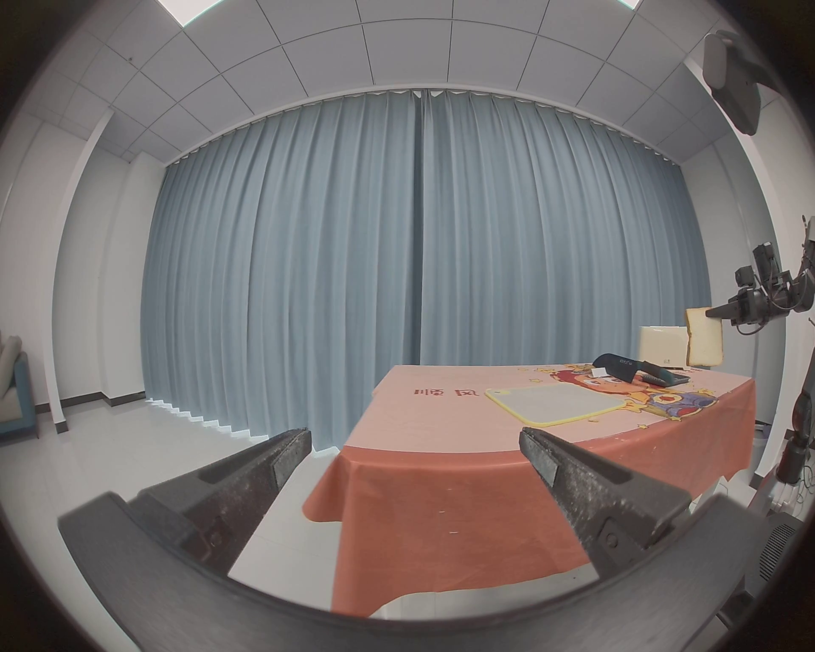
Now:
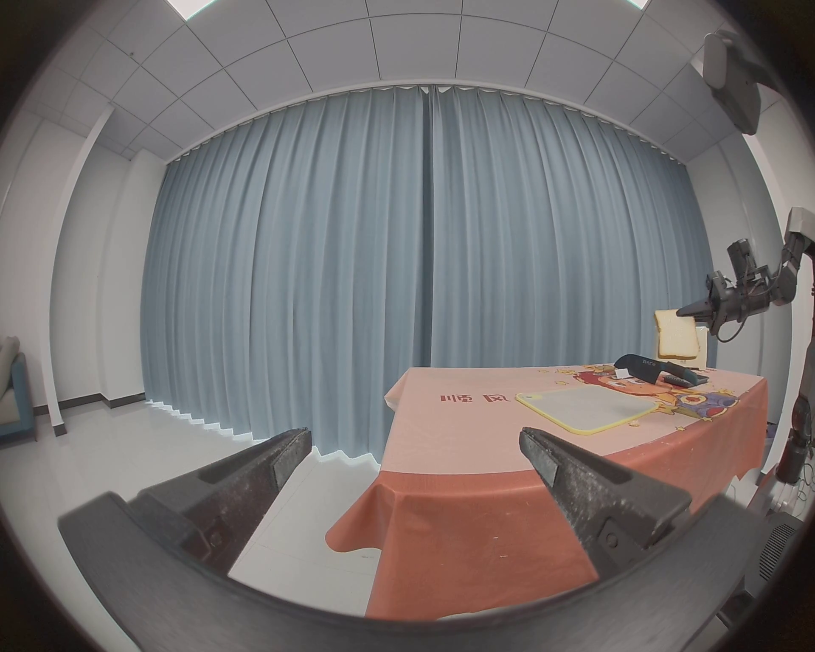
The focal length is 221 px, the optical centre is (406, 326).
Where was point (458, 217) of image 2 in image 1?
[448, 221]
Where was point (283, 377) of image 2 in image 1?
[279, 376]
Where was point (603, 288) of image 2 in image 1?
[592, 289]
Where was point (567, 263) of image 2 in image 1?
[556, 264]
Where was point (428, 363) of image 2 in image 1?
[417, 362]
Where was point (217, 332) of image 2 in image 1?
[216, 332]
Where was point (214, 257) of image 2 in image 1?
[212, 259]
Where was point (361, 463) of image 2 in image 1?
hidden
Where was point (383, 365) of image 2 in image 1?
[374, 363]
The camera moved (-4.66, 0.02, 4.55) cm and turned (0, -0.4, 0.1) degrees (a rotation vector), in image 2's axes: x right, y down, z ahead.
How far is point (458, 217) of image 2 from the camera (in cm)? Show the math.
Match in image 1: (448, 221)
Lens distortion: small
Without the rotation = (448, 221) rotated by (0, 0.4, -0.1) degrees = (449, 221)
Parallax in x = 449 - 458 = -9 px, too small to triangulate
Depth by eye ~ 123.1 cm
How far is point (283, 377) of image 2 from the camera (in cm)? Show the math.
Match in image 1: (279, 376)
Lens distortion: too large to triangulate
Depth by eye ~ 131.1 cm
